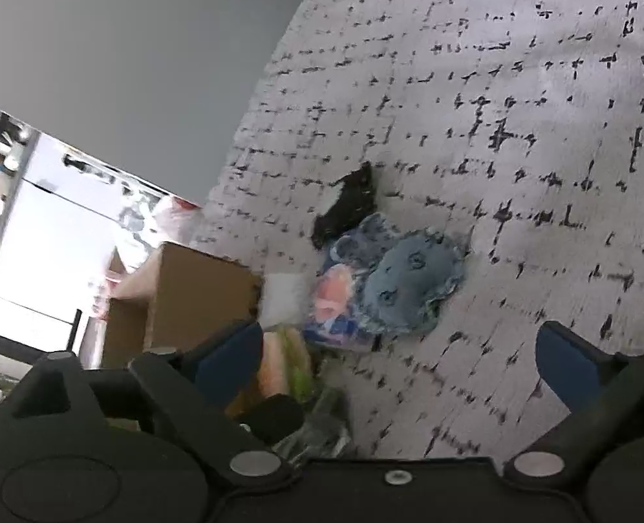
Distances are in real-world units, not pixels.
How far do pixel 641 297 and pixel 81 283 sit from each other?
2641 millimetres

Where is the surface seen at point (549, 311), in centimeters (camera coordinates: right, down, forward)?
(9.2, 2.2, 18.2)

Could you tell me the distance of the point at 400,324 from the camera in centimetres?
23.9

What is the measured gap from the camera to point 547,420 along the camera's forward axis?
0.162m

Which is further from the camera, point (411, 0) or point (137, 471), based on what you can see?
point (411, 0)

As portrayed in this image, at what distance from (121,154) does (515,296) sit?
51.92 inches

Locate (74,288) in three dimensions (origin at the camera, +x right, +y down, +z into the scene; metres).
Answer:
(-1.341, 0.175, 2.364)

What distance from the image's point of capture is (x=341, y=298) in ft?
0.898

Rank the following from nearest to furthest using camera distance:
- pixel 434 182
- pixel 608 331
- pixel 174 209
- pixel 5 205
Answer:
1. pixel 608 331
2. pixel 434 182
3. pixel 174 209
4. pixel 5 205

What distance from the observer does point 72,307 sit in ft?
9.349

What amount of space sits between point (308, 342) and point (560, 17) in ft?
0.797

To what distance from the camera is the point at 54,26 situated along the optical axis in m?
1.072

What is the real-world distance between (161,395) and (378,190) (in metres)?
0.251

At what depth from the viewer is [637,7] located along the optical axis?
177mm

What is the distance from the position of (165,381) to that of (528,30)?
265mm

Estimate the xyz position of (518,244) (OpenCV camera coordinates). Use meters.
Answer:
(0.091, -0.007, 0.210)

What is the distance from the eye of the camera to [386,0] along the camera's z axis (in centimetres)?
36.6

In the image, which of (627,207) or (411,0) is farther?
(411,0)

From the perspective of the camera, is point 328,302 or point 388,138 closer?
point 328,302

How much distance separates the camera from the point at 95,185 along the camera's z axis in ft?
7.603

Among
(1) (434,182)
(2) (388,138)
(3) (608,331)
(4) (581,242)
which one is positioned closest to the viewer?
(3) (608,331)

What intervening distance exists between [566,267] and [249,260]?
29.0 cm

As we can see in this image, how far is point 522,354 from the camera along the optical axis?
18.4 centimetres
